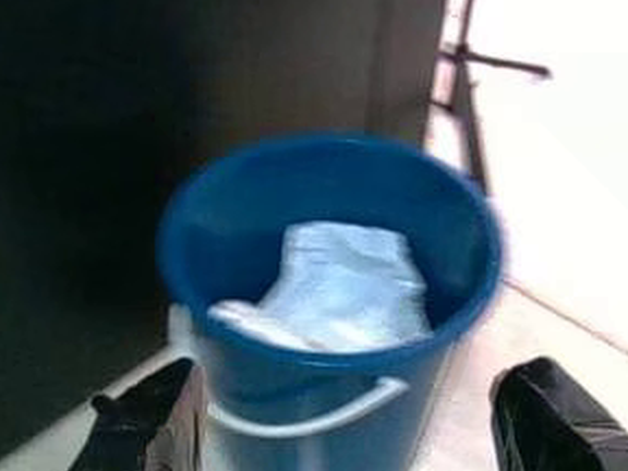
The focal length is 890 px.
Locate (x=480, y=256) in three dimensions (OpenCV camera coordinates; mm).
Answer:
(142, 18, 779)

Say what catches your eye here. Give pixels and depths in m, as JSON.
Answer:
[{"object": "bucket", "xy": [328, 310], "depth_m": 0.867}]

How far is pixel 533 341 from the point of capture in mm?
1038

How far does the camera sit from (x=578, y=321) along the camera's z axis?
3.494ft

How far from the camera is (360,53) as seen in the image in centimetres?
102.1

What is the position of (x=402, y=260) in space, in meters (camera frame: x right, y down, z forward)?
(0.085, 0.025, 0.886)

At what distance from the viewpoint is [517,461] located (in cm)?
9.5

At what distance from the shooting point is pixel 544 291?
1100 mm

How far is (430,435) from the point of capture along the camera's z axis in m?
0.934

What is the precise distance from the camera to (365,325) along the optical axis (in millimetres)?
853

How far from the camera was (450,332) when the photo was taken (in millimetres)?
666
